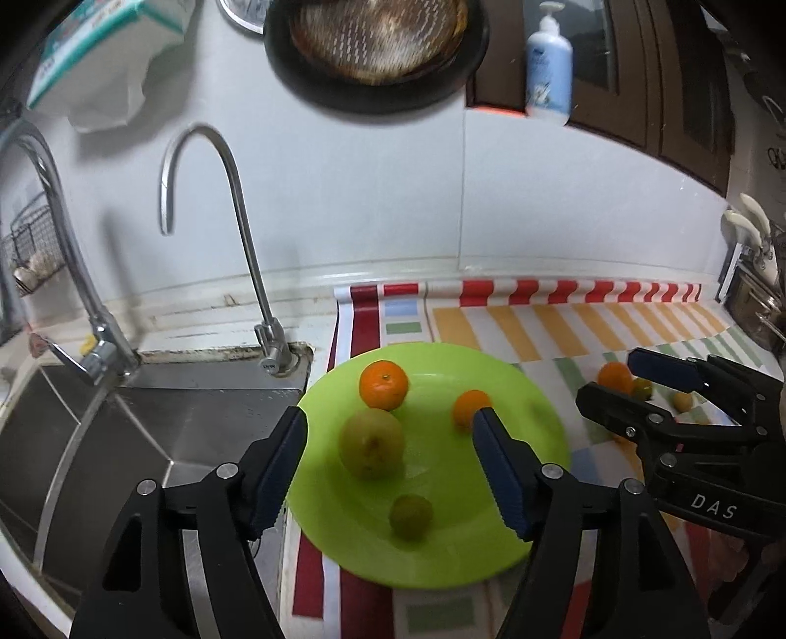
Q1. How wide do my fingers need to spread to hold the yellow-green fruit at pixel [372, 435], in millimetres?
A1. 44

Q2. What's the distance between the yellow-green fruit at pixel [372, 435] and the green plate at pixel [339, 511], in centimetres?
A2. 5.9

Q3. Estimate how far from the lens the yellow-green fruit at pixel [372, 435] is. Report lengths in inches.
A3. 7.2

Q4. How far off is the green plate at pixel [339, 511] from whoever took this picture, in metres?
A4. 0.176

